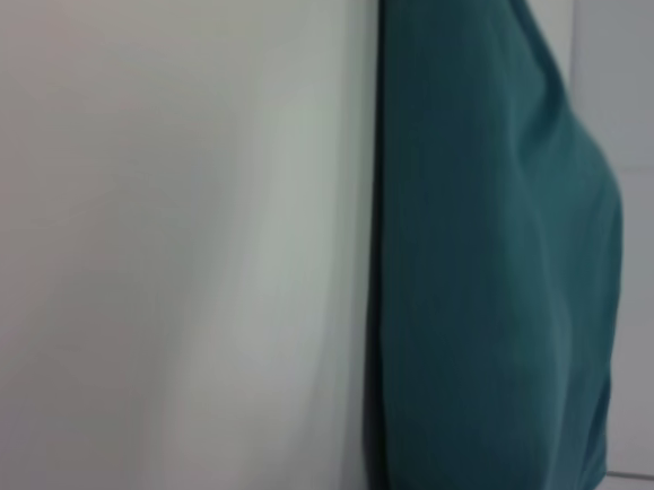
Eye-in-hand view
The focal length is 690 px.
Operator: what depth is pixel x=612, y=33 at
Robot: It's roughly 96.8 cm from the lens.
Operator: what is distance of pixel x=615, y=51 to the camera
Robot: Close to 95.5 cm.
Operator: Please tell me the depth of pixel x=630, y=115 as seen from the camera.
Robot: Somewhere near 90.9 cm.
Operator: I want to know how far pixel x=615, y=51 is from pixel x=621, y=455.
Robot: It's about 54.8 cm.
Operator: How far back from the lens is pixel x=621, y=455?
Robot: 71.9 cm.
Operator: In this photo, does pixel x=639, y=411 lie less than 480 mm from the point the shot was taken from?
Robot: no
